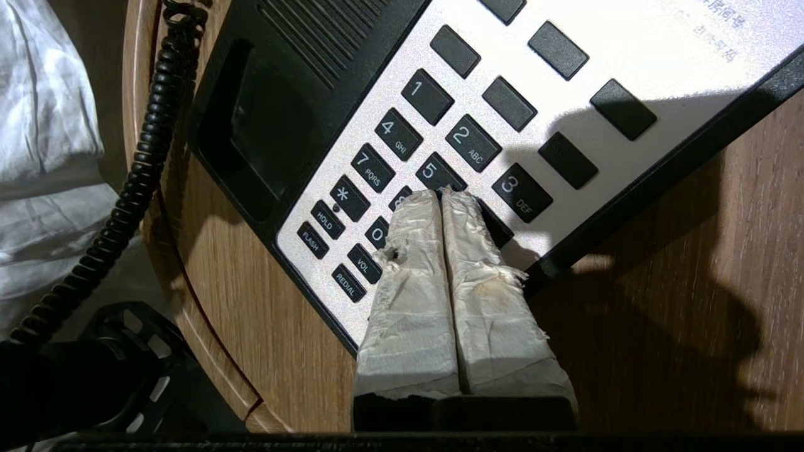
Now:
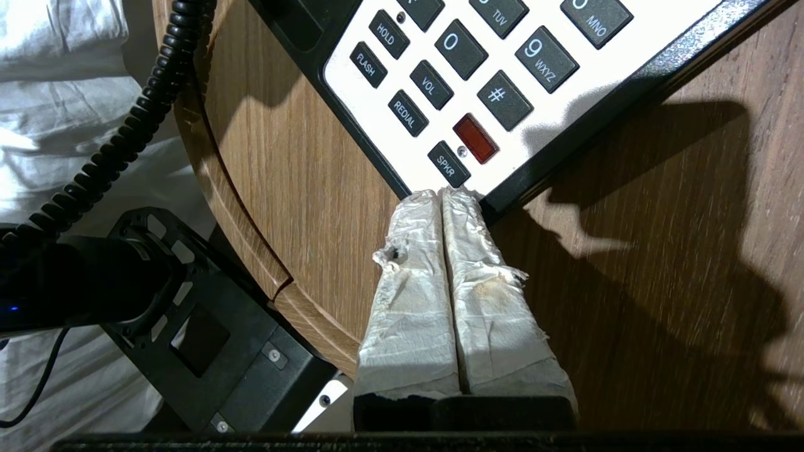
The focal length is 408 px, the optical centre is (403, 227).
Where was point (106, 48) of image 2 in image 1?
[82, 164]
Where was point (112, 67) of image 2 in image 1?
[87, 177]
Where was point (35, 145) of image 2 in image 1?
[9, 258]
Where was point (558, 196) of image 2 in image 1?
hidden
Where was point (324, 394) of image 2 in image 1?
out of view
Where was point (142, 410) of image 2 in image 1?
out of view
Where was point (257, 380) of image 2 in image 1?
out of view
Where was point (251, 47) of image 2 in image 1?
[216, 190]
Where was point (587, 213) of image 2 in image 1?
hidden
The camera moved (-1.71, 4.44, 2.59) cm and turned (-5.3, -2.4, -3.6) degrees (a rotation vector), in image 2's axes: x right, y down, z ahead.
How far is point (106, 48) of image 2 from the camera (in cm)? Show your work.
In image 1: (82, 164)
Lens distortion: small
With the camera's turn undone = (82, 164) rotated by (5.3, 2.4, 3.6) degrees = (108, 108)
Disparity in y = 108 - 48 = 60 px
Pixels from centre = 108 - 227 = -119 px
Depth = (focal length * move down - pixels from centre * move ahead) / disparity = (408 * 4.44 - (-119) * 2.59) / 60 = (1811.52 - (-308.21)) / 60 = 2119.73 / 60 = 35.3 cm
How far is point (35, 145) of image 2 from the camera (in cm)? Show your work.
In image 1: (9, 258)
Lens distortion: small
With the camera's turn undone = (9, 258) rotated by (5.3, 2.4, 3.6) degrees = (41, 196)
Disparity in y = 196 - 145 = 51 px
Pixels from centre = 196 - 227 = -31 px
Depth = (focal length * move down - pixels from centre * move ahead) / disparity = (408 * 4.44 - (-31) * 2.59) / 51 = (1811.52 - (-80.29)) / 51 = 1891.81 / 51 = 37.1 cm
